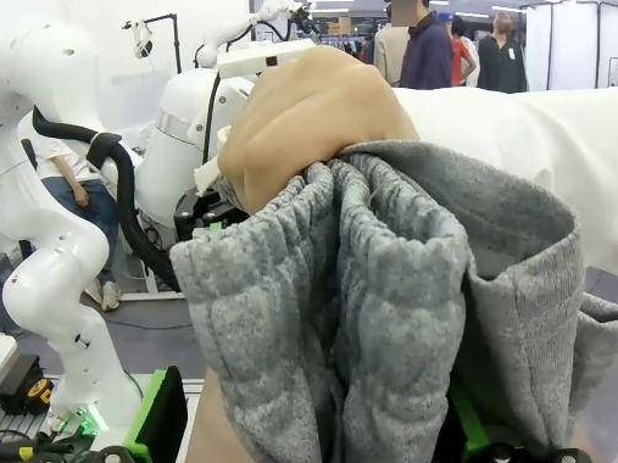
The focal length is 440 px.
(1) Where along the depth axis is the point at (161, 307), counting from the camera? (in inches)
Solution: About 101.2 inches
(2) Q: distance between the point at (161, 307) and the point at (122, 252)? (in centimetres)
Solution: About 53.1 centimetres
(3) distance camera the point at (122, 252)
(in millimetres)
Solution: About 2797 millimetres
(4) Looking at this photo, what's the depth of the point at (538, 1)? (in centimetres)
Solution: About 512.2 centimetres
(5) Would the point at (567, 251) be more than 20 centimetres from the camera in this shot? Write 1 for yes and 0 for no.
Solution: 0
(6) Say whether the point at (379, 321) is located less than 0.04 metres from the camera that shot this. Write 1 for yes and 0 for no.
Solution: 0
